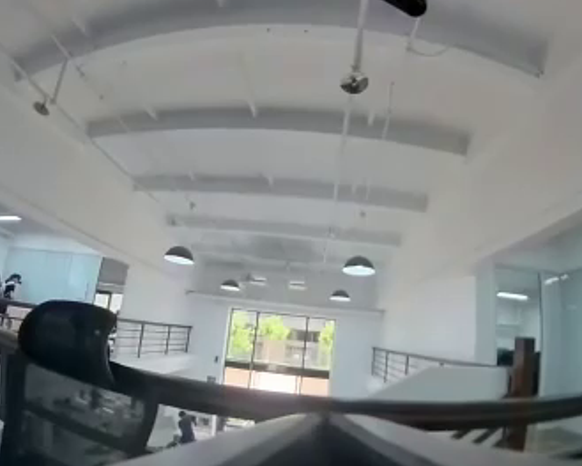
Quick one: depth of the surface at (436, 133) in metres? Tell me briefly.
I'd estimate 3.1 m.

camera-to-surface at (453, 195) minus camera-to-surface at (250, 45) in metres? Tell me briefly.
Just about 1.2 m.

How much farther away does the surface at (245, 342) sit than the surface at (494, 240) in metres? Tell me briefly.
About 3.0 m further away.

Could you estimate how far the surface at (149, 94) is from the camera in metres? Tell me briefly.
Looks like 3.1 m.

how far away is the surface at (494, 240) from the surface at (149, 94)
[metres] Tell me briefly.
Straight line: 4.5 m.

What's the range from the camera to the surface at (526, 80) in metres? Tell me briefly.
Around 1.8 m.

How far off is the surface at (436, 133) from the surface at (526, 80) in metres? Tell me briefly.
Just about 1.4 m.

